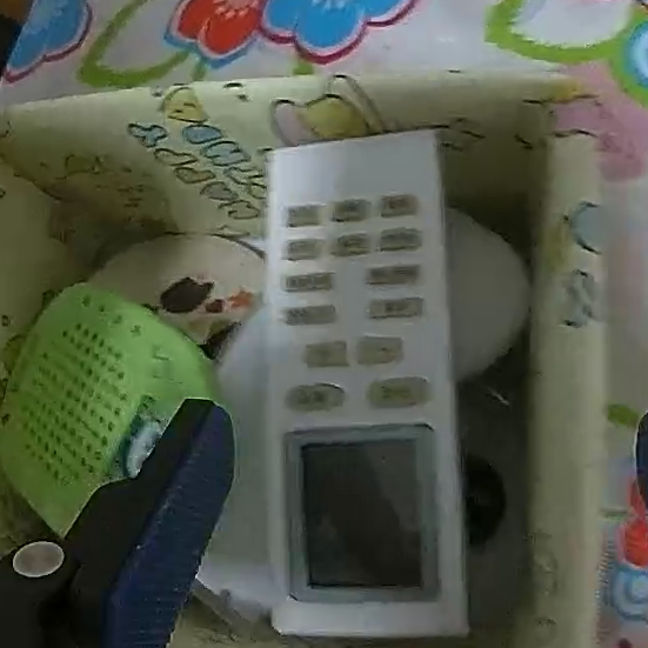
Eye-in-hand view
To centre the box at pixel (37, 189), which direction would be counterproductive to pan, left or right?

right

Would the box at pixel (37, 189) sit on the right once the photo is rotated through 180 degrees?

yes

